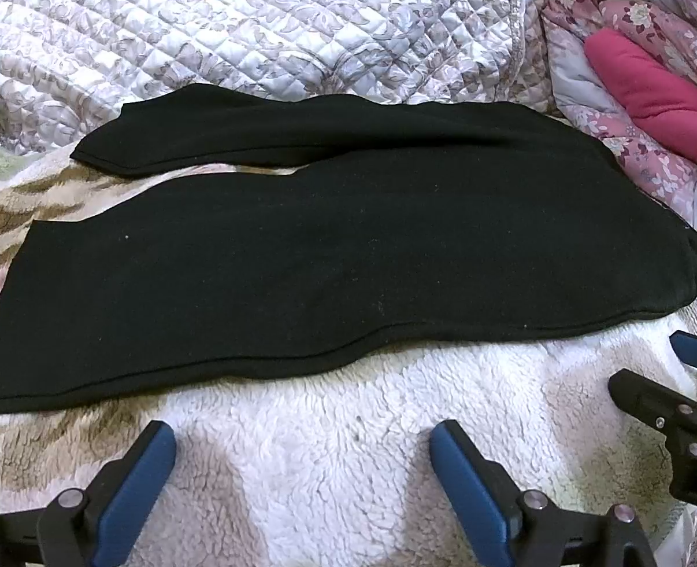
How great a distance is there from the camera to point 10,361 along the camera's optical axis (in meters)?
0.108

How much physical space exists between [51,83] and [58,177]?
219mm

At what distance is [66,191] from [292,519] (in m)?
0.291

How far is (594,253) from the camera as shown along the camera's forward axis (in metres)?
0.182

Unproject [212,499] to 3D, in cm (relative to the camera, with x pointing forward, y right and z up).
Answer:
(8.6, -3.9, -6.4)

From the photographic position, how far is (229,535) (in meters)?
0.079

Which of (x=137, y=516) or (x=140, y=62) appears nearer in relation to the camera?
(x=137, y=516)

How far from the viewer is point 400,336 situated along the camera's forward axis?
0.127 m

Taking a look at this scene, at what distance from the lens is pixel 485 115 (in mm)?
360

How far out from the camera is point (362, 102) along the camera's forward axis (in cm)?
33.6

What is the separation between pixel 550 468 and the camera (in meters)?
0.100

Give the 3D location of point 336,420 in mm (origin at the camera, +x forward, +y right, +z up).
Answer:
(110, -3, -45)

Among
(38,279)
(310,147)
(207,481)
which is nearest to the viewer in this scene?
(207,481)

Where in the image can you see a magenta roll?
(664,91)

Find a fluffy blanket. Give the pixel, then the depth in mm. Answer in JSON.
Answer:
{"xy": [335, 449], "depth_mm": 103}

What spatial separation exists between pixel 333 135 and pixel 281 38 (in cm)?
21.8

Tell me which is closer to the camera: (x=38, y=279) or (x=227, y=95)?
(x=38, y=279)

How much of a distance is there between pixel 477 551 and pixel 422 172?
0.222m

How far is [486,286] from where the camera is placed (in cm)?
15.3

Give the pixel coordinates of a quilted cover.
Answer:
(248, 15)
